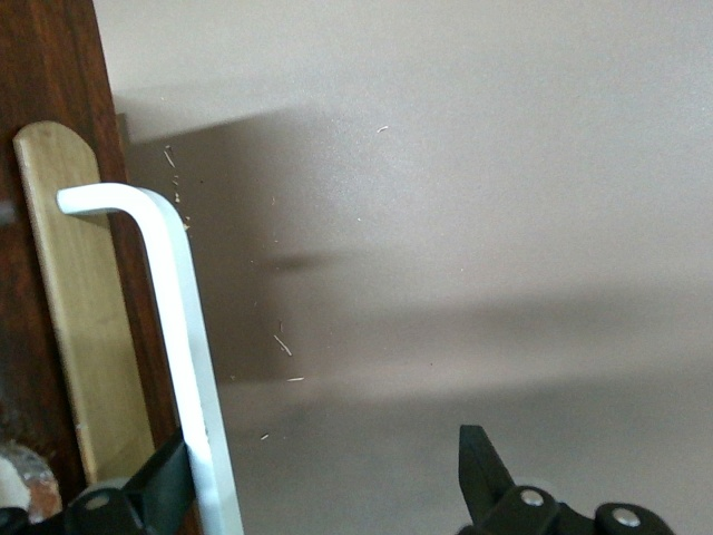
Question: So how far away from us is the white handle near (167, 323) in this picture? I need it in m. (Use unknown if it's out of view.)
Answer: 0.125 m.

